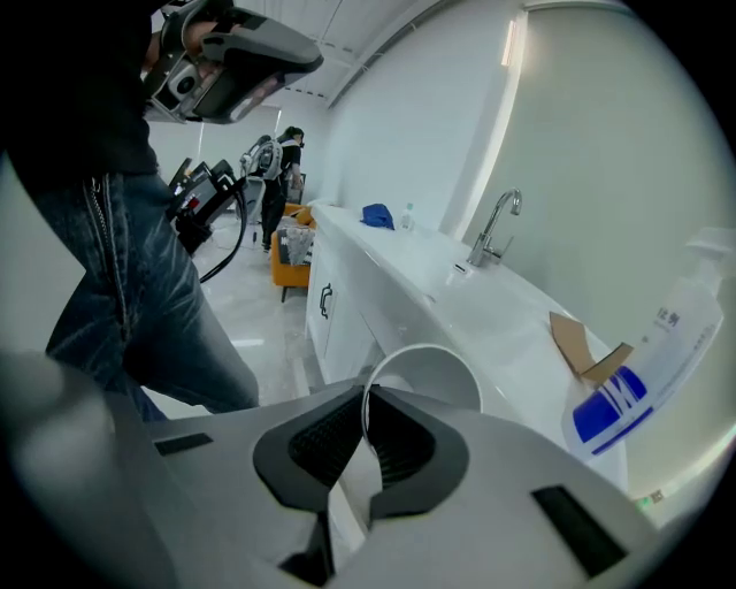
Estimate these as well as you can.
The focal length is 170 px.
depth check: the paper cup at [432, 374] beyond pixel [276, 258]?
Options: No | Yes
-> No
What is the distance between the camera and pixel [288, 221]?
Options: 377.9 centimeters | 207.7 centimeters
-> 207.7 centimeters
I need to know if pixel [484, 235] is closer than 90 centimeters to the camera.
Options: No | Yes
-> Yes
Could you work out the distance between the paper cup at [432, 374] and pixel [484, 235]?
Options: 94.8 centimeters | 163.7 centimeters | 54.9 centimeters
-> 54.9 centimeters
